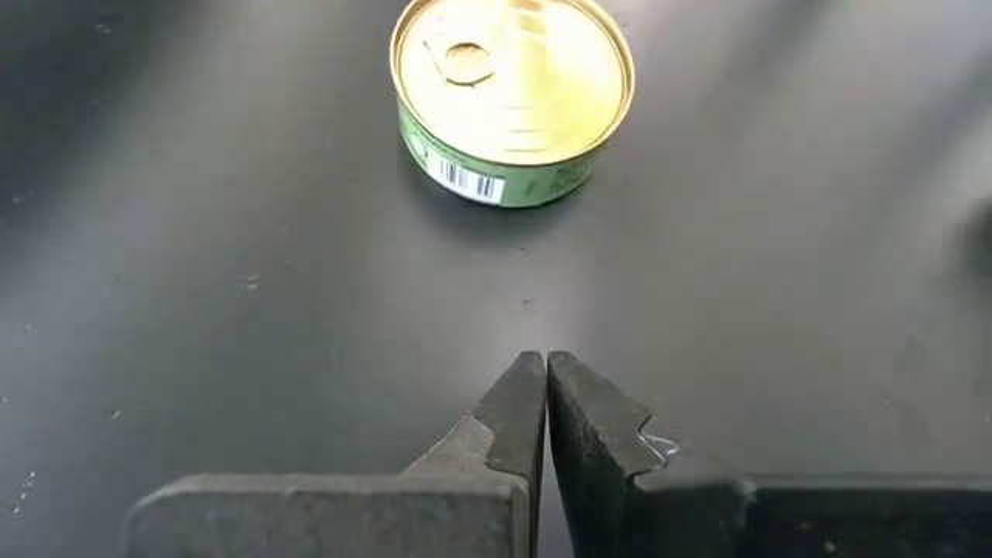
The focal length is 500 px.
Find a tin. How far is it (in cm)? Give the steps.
Pixel: (512, 68)
Opposite edges: (399, 103), (630, 103)
Span in pixels = 630 − 399 = 231 px
Physical span ≈ 7.9 cm
Distance = focal length × physical span ÷ span in pixels = 500 × 7.9 ÷ 231 = 17.1 cm
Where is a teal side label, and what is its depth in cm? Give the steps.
Pixel: (498, 185)
Opposite edges: (405, 143), (573, 188)
Span in pixels = √((573 − 405)² + (188 − 143)²) = 174 px
Physical span ≈ 6.4 cm
Distance = focal length × physical span ÷ span in pixels = 500 × 6.4 ÷ 174 = 18.4 cm
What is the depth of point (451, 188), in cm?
18.1
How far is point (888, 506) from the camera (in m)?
0.035
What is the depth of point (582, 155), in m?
0.168
